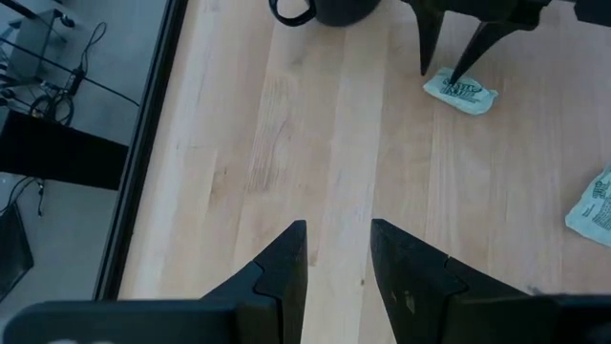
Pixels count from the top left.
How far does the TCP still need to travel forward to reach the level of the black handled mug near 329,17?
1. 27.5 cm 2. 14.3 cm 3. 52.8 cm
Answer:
1.
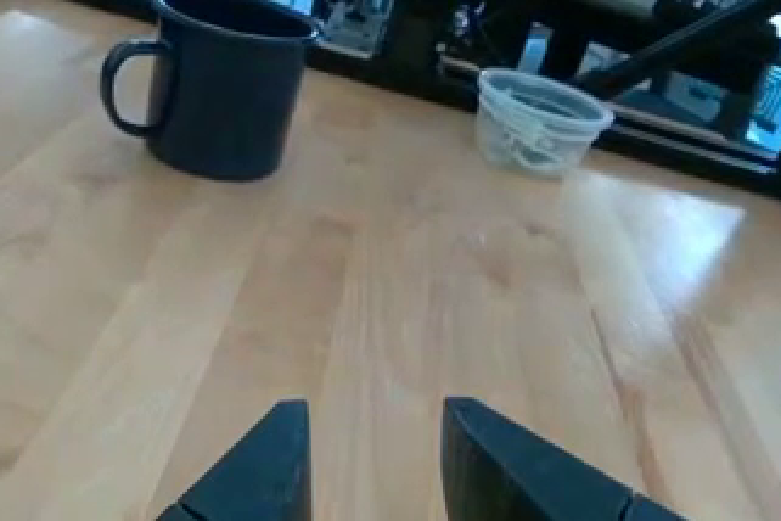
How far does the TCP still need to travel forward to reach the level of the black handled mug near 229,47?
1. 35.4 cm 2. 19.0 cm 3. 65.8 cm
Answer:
1.
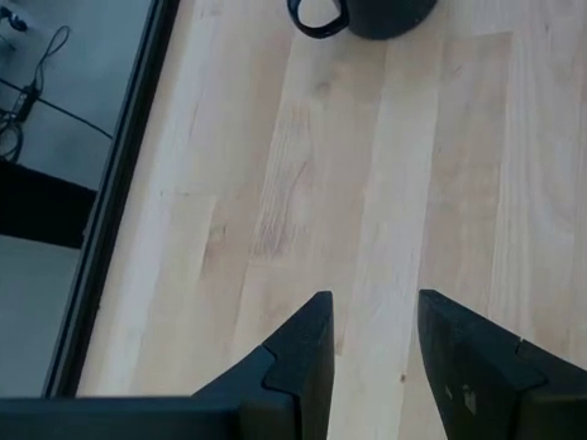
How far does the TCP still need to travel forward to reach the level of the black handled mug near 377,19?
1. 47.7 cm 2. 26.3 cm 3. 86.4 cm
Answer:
2.
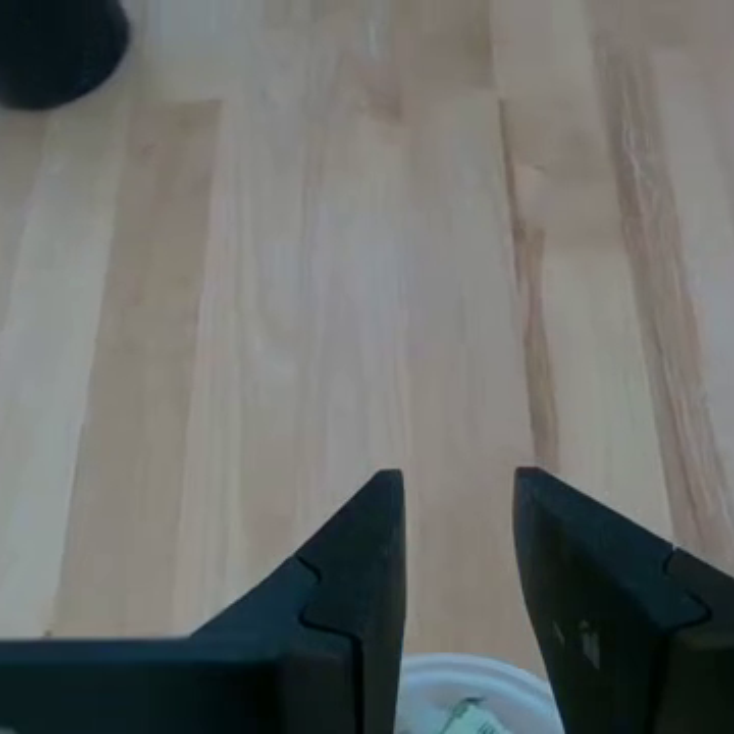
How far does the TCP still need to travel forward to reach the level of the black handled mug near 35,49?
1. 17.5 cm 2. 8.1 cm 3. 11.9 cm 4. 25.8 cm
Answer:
4.
